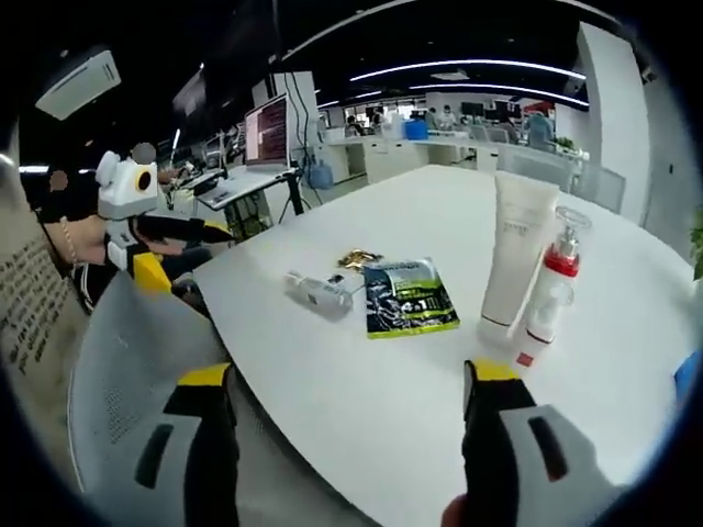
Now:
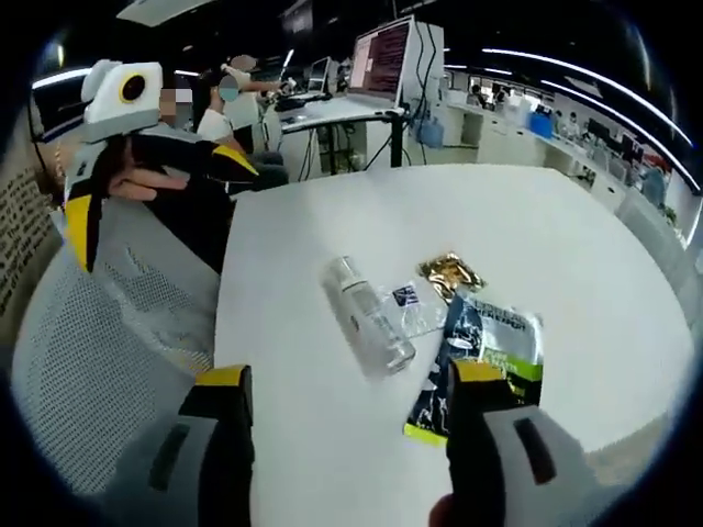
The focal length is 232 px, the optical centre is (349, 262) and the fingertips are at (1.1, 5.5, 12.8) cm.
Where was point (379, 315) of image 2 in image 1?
[324, 286]
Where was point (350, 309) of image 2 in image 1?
[307, 290]
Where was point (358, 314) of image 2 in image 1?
[312, 291]
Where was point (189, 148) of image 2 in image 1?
[185, 224]
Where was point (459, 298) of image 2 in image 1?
[368, 268]
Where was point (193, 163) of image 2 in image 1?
[190, 233]
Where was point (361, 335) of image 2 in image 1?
[319, 304]
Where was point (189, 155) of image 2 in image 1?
[186, 228]
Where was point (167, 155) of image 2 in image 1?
[169, 229]
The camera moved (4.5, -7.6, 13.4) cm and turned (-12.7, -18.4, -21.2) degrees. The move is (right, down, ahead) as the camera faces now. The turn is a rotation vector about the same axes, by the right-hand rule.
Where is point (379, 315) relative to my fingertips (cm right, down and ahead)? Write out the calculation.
Match in image 1: (324, 286)
Lens distortion: small
Corrected for the turn = (324, 286) rotated by (12.7, 18.4, 21.2) degrees = (400, 238)
Disparity in y = 238 - 315 = -77 px
Pixels from centre = 238 - 262 = -24 px
Depth = (focal length · move down - pixels from centre · move ahead) / disparity = (232 · (-7.6) - (-24) · 13.4) / (-77) = (-1763.2 - (-321.6)) / (-77) = -1441.6 / (-77) = 18.7 cm
Right of the camera ≈ 2.5 cm
Down from the camera ≈ 4.4 cm
From the fingertips = (right, down, depth) - fingertips = (2.5, 4.4, 18.7) - (1.1, 5.5, 12.8) = (1.4, -1.1, 5.9) cm
Is that point where the fingertips would close? no
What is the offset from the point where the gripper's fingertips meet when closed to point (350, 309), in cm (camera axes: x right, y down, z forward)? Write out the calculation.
Match in image 1: (307, 290)
Lens distortion: small
Corrected for the turn = (307, 290) rotated by (12.7, 18.4, 21.2) degrees = (383, 236)
Disparity in y = 236 - 309 = -73 px
Pixels from centre = 236 - 262 = -26 px
Depth = (focal length · move down - pixels from centre · move ahead) / disparity = (232 · (-7.6) - (-26) · 13.4) / (-73) = (-1763.2 - (-348.4)) / (-73) = -1414.8 / (-73) = 19.4 cm
Right of the camera = (x - centre x) · depth / focal length = (350 - 349) · 19.4 / 232 = 0.1 cm
Down from the camera = (y - centre y) · depth / focal length = (309 - 262) · 19.4 / 232 = 3.9 cm
From the fingertips = (right, down, depth) - fingertips = (0.1, 3.9, 19.4) - (1.1, 5.5, 12.8) = (-1.0, -1.6, 6.6) cm
Is that point where the fingertips would close? no
